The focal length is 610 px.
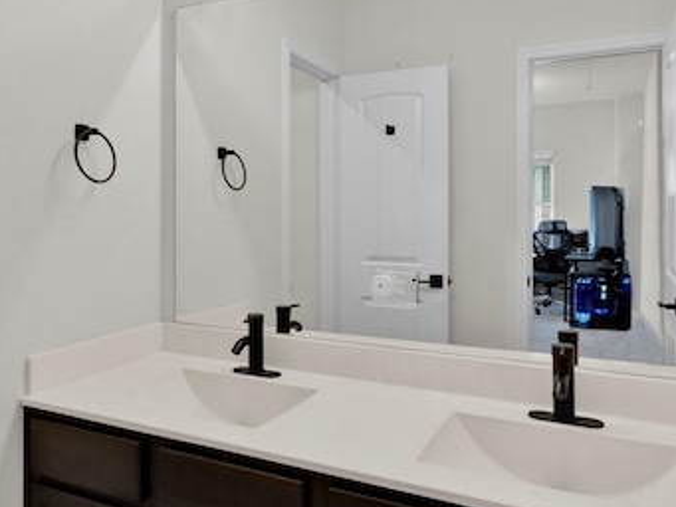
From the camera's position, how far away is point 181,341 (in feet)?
6.54

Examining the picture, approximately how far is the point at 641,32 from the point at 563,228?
20.0 inches

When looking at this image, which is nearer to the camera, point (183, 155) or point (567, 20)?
point (567, 20)

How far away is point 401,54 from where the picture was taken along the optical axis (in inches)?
68.0

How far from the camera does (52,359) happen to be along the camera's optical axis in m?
1.61

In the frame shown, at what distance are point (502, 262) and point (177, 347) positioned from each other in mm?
1070

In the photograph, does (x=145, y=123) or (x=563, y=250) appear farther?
(x=145, y=123)

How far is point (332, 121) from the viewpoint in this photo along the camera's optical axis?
71.9 inches

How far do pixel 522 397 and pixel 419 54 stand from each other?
96 cm

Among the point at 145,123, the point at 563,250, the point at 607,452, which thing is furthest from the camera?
the point at 145,123

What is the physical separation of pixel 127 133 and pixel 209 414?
89 centimetres

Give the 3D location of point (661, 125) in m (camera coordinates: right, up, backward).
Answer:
(0.78, 0.32, -1.52)

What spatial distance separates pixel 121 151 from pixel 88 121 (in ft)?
0.51

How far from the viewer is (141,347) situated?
1.93m

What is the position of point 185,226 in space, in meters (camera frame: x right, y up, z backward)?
(-0.52, 0.09, -2.01)

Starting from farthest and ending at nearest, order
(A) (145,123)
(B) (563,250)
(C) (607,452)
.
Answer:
(A) (145,123) > (B) (563,250) > (C) (607,452)

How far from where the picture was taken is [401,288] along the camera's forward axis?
1784 millimetres

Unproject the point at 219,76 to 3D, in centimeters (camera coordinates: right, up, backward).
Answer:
(-40, 59, -197)

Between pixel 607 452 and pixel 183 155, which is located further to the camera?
pixel 183 155

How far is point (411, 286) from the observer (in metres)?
1.77

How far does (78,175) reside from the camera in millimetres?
1672

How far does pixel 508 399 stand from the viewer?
157 cm

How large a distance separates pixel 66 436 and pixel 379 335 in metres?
0.89
